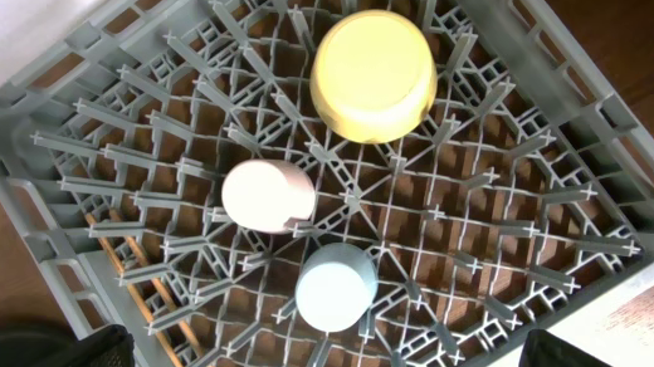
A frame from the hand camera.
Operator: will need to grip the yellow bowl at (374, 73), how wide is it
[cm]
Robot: Approx. 10.7 cm
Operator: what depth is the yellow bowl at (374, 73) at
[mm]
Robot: Approx. 346 mm
